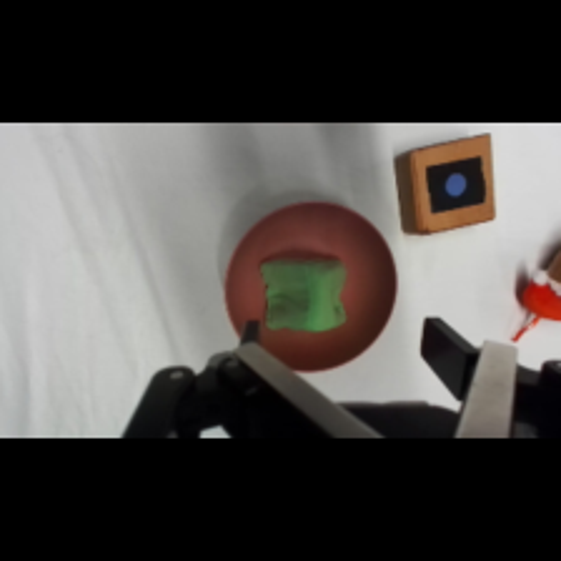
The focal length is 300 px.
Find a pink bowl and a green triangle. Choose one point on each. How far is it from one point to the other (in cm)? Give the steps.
Pink bowl: pixel (376, 269), depth ≈ 32.6 cm
Green triangle: pixel (304, 291), depth ≈ 32.2 cm
Difference across the image ≈ 8.2 cm
Depth difference = 32.6 - 32.2 = 0.4 cm
Distance = √(difference across the image² + depth difference²) = √(8.2² + 0.4²) = 8.2 cm
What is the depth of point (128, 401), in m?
0.372
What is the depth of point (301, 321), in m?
0.325
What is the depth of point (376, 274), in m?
0.328
